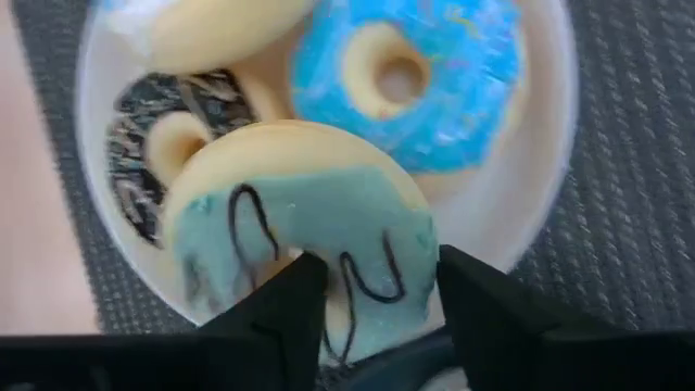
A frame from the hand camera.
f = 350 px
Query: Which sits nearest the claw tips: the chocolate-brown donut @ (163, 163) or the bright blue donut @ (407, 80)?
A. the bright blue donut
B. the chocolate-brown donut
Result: A.
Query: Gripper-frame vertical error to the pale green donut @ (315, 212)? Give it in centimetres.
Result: 2 cm up
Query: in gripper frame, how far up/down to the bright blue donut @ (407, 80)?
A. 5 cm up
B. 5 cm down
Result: A.
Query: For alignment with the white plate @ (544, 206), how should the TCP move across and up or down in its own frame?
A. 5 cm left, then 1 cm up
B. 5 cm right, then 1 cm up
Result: B.
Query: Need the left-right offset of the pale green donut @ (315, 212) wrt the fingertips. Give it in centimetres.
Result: 2 cm left
